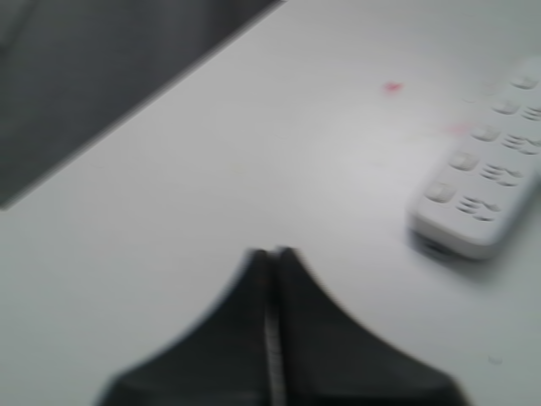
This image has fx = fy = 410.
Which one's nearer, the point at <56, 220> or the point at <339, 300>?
the point at <339, 300>
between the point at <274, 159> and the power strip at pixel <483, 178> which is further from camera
the point at <274, 159>
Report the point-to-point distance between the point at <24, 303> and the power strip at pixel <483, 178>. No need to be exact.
462 mm
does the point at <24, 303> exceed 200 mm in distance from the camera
yes
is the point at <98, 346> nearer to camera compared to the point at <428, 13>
yes
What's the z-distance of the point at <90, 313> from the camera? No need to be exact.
406 mm
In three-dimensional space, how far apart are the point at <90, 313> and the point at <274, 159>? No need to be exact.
251 mm
